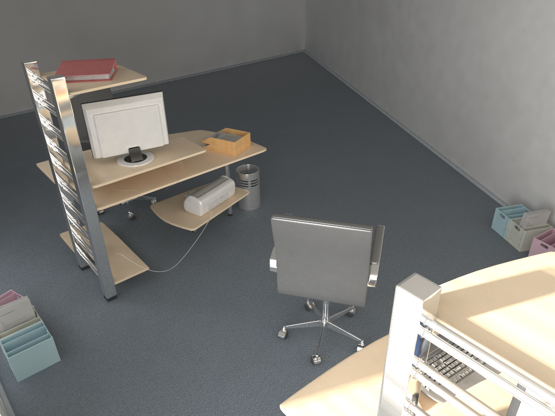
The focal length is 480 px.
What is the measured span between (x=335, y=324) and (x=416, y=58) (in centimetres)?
379

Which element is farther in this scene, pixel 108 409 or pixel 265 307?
pixel 265 307

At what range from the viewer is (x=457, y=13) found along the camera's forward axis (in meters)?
4.72

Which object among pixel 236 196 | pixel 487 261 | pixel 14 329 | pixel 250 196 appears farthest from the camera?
pixel 250 196

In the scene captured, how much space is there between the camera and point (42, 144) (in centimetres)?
578

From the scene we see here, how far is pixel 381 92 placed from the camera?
659 cm

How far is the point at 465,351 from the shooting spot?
1950 mm

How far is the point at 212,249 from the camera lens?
12.7 ft

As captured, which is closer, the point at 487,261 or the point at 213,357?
the point at 213,357

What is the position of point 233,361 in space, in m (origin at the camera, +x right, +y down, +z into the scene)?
(-0.26, 0.92, 2.89)

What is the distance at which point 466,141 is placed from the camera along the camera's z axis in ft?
15.9

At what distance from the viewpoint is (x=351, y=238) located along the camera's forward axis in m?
2.27

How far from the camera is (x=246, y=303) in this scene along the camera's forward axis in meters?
3.33

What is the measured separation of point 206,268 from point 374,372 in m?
2.00

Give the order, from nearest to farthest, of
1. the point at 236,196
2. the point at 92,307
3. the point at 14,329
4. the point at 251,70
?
the point at 14,329, the point at 92,307, the point at 236,196, the point at 251,70

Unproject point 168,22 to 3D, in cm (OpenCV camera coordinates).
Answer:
(-174, -296, 766)

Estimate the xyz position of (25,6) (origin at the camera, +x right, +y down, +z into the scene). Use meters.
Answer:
(-3.30, -2.64, 6.30)

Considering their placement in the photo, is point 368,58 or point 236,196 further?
point 368,58

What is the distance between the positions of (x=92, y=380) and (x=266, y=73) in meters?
6.56

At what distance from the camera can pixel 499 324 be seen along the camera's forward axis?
42.9 inches

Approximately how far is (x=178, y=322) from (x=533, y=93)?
3.29 meters

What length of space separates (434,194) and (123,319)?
3025mm

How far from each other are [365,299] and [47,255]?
104 inches
